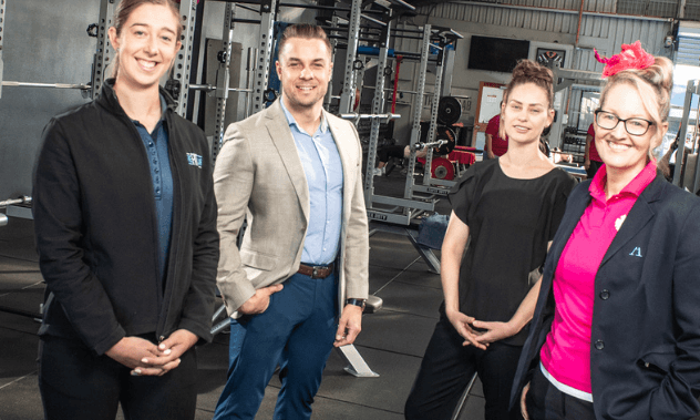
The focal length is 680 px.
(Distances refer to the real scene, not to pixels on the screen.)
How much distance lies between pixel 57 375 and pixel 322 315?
813 mm

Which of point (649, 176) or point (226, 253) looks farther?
point (226, 253)

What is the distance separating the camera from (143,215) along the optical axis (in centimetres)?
143

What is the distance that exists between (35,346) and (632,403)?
3253 mm

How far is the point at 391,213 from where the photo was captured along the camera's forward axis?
7.99 metres

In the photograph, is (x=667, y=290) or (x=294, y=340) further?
(x=294, y=340)

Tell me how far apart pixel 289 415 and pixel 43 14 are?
244 inches

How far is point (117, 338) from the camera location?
1.39 meters

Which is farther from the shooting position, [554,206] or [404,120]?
[404,120]

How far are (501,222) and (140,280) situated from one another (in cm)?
99

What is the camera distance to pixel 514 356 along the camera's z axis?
1889 millimetres

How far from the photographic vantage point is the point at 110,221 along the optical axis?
1396 millimetres

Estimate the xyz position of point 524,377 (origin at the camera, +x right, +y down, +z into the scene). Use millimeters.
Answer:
(415, 398, 1608)

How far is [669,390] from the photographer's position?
4.21 feet

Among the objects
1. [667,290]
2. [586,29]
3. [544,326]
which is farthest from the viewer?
[586,29]

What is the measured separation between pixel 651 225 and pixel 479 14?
1632cm

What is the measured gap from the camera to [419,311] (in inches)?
196

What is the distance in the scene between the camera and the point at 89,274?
4.61 feet

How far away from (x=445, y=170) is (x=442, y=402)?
979 cm

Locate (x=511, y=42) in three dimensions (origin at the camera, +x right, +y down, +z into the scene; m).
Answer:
(3.85, -3.99, 16.25)

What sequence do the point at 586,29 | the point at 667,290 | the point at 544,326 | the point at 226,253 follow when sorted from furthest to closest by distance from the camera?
the point at 586,29
the point at 226,253
the point at 544,326
the point at 667,290

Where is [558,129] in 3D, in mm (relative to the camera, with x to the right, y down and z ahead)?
(4462, -1727, 14486)

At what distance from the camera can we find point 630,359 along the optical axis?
1.33 m
